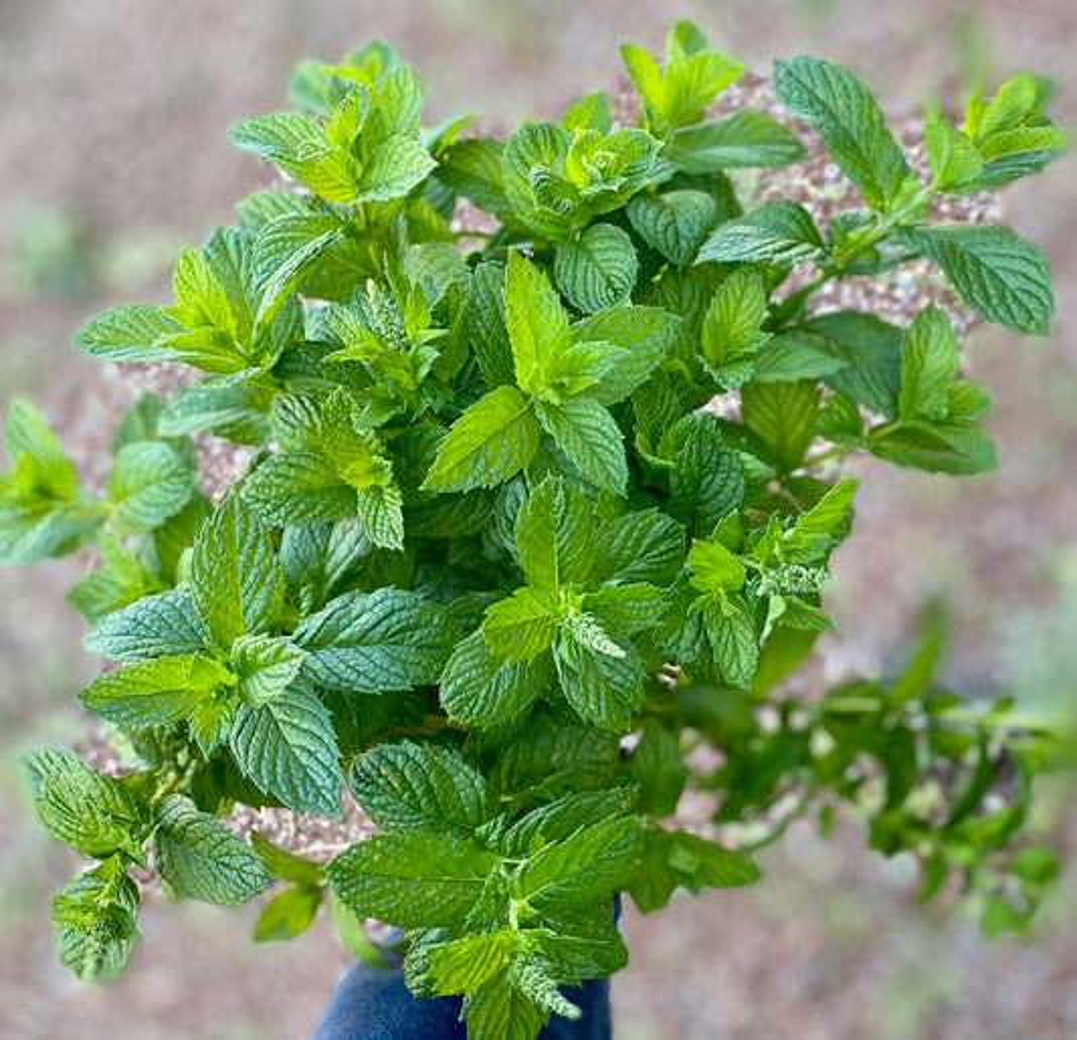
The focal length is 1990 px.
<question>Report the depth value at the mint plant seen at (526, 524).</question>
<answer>58.9 cm.</answer>
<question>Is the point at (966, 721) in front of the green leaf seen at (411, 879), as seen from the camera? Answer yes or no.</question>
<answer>No.</answer>
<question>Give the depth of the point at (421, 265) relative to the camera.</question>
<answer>65.0 cm.</answer>
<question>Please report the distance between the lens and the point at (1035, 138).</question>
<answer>66.1 cm.</answer>
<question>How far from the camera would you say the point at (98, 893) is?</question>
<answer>61.0 cm.</answer>
